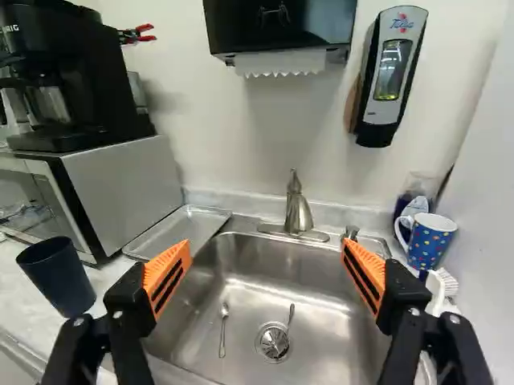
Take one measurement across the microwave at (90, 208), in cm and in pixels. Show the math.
True size ≈ 30.0 cm
Opposite edges: (86, 151), (95, 264)
Size in pixels = sqrt((95 - 86)^2 + (264 - 151)^2) = 113 px
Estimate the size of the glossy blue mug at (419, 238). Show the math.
True size ≈ 14.5 cm
Opposite edges: (408, 262), (431, 214)
Size in pixels = sqrt((431 - 408)^2 + (262 - 214)^2) = 53 px
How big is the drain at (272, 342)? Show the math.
True size ≈ 10.1 cm
Opposite edges: (255, 342), (289, 342)
Size in pixels = 289 - 255 = 34 px
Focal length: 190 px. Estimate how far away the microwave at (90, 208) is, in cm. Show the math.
Distance from the camera = focal length * true size / size in pixels = 190 * 30.0 / 113 = 50.4 cm
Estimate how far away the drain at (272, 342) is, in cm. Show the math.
Distance from the camera = focal length * true size / size in pixels = 190 * 10.1 / 34 = 56.4 cm
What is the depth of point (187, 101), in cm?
69.8
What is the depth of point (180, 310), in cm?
54.3
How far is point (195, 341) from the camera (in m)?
0.564
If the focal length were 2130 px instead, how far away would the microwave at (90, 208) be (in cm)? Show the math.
Distance from the camera = focal length * true size / size in pixels = 2130 * 30.0 / 113 = 565.5 cm
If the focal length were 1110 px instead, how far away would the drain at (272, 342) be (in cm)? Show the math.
Distance from the camera = focal length * true size / size in pixels = 1110 * 10.1 / 34 = 329.7 cm
